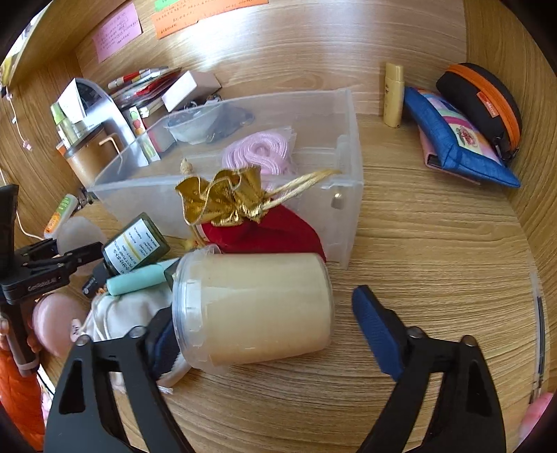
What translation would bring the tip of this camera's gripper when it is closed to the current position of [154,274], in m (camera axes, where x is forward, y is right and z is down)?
(0.002, -0.085, -0.007)

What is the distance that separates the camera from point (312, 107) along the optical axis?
0.203m

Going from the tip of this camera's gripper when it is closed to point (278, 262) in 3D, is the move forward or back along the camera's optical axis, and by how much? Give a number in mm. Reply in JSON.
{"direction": "back", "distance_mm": 35}

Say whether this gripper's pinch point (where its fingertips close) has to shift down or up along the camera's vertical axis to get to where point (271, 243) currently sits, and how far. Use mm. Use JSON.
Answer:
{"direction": "up", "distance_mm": 31}

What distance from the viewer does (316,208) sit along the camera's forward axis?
112 mm

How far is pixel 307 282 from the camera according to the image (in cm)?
8.7

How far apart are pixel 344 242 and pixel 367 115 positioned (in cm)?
28.6

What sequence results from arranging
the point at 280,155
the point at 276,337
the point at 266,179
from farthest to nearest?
the point at 280,155 → the point at 266,179 → the point at 276,337

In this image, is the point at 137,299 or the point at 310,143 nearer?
the point at 137,299

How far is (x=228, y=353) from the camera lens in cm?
7.7

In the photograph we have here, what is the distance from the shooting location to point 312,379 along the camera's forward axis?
0.335 feet

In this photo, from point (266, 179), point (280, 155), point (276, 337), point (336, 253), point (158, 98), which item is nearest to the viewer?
point (276, 337)

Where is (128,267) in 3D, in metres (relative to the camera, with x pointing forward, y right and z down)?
(0.137, -0.113, 0.028)

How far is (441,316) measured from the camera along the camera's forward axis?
10.5cm

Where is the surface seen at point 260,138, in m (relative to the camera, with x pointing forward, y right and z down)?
(0.223, -0.016, -0.104)

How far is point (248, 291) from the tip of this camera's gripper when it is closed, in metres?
0.050

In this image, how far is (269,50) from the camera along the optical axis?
0.246 metres

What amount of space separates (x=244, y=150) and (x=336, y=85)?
202mm

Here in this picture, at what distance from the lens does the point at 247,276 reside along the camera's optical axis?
0.087m

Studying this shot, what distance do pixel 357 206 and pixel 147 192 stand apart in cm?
14.1

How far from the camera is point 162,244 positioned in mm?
154

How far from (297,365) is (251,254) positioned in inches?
2.87

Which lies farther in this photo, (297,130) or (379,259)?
(297,130)

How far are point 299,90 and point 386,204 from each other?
24.4 centimetres

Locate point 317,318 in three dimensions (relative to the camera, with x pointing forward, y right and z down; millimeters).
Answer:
(82, 17, 36)

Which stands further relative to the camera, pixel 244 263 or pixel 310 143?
pixel 310 143
